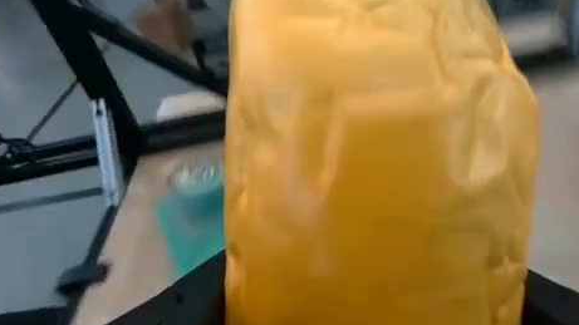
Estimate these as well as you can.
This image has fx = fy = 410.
Query: Please determine whether the surface at (x=220, y=124) is closer to the camera than the surface at (x=343, y=308).
Result: no
Query: The surface at (x=578, y=264) — depth?
Result: 34.8 centimetres
Query: Guess how far the surface at (x=166, y=176) is from the lens.
Result: 59.3 centimetres
Query: Measure the surface at (x=166, y=176) to the surface at (x=220, y=124), straight line.
Result: 11.5 centimetres
